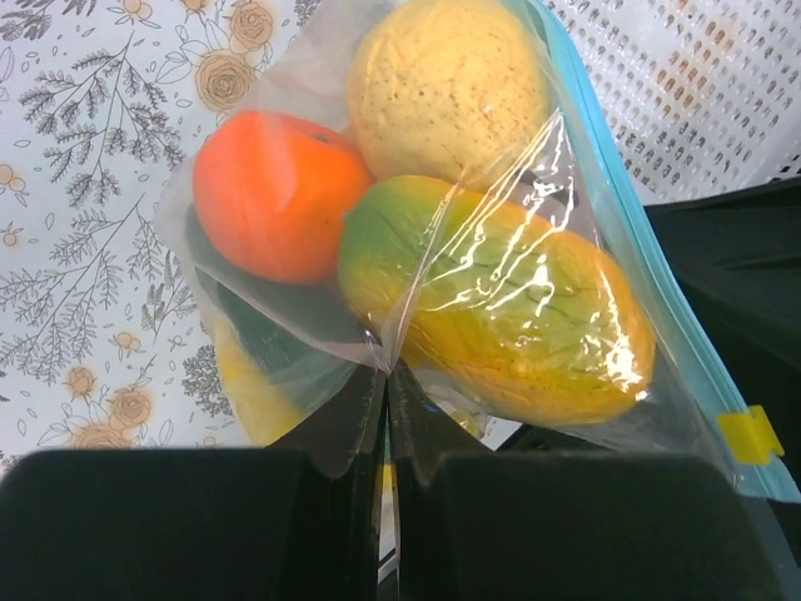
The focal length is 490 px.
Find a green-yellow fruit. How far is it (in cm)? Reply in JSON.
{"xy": [527, 313], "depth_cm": 13.7}
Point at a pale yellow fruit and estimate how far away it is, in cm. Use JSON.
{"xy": [448, 103], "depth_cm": 15.0}
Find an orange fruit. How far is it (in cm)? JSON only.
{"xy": [279, 178], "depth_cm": 16.2}
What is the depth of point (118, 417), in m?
0.36
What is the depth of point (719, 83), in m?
0.36
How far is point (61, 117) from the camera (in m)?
0.32
